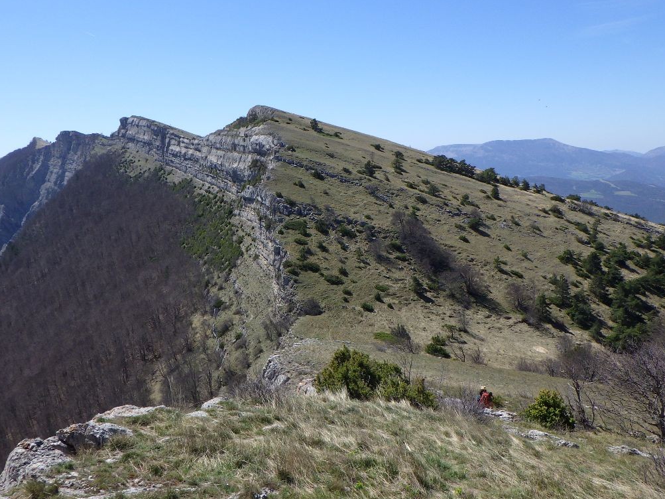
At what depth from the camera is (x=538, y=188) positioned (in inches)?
2823

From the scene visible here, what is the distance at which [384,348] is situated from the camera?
23102 millimetres

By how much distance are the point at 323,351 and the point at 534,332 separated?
52.9 ft

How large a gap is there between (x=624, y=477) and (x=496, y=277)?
98.4 ft

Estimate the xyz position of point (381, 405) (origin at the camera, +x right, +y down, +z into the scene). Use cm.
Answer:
(132, 424, 1221)

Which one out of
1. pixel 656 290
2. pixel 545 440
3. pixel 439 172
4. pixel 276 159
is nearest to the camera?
pixel 545 440

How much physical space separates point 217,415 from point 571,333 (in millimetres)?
27775

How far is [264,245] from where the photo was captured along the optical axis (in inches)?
1599

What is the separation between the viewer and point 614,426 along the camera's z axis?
14658 mm

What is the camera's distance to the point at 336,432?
9.25 meters

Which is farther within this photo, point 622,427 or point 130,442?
point 622,427

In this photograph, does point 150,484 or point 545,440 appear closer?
point 150,484

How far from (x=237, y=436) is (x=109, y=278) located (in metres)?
64.8

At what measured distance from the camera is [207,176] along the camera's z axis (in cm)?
6727

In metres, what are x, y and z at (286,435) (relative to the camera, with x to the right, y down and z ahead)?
(-0.95, 3.78, 8.98)

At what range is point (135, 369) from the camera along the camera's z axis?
1686 inches

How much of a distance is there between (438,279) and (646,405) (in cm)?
2217

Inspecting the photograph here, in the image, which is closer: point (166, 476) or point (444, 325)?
point (166, 476)

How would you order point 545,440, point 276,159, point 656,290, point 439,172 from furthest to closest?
point 439,172, point 276,159, point 656,290, point 545,440

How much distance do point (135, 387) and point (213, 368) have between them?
10473mm

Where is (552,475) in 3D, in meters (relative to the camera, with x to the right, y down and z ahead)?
(3.74, 3.86, 7.79)

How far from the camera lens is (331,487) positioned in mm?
7069

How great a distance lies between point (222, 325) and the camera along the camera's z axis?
123 ft
